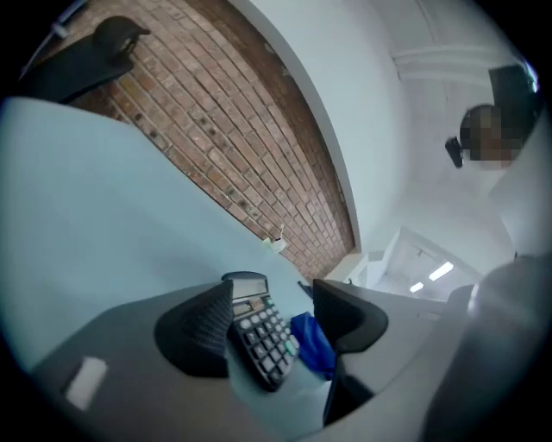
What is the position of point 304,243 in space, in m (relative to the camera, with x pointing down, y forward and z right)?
(0.191, 1.028, 0.225)

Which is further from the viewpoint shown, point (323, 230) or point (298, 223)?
point (323, 230)

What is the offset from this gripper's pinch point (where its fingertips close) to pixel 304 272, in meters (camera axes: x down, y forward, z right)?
(0.479, 1.128, 0.272)

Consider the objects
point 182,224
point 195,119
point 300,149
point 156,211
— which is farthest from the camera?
point 300,149

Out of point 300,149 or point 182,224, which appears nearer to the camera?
point 182,224

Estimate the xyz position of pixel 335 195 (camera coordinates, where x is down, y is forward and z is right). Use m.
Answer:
(-0.189, 0.970, 0.473)

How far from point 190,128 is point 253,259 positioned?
1.874 ft

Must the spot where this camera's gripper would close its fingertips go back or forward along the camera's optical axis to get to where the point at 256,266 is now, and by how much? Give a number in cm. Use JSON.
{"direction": "forward", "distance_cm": 29.5}

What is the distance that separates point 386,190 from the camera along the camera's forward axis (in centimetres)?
110.5

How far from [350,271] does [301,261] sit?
0.807 meters

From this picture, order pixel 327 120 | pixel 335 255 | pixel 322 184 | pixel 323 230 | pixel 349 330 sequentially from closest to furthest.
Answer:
pixel 349 330
pixel 327 120
pixel 322 184
pixel 323 230
pixel 335 255

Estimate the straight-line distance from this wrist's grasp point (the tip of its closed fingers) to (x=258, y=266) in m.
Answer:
0.328

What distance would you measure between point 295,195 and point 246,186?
12.36 inches

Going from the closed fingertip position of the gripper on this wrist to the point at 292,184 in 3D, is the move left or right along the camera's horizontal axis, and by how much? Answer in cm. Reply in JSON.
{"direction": "right", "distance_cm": 9.0}

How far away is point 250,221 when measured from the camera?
2.356ft

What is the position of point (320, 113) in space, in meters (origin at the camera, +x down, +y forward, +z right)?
(-0.527, 0.525, 0.220)

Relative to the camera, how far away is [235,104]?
0.438 meters

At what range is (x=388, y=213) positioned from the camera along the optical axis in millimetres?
1401

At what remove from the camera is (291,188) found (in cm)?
75.6

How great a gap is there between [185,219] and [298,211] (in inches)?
27.27

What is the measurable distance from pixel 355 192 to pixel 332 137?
44.7cm

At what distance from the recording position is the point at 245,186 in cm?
62.3

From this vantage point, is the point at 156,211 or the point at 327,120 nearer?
the point at 156,211

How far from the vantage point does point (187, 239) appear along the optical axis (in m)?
0.221

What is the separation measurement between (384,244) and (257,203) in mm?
1713

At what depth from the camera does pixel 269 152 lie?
603 millimetres

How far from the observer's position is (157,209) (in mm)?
195
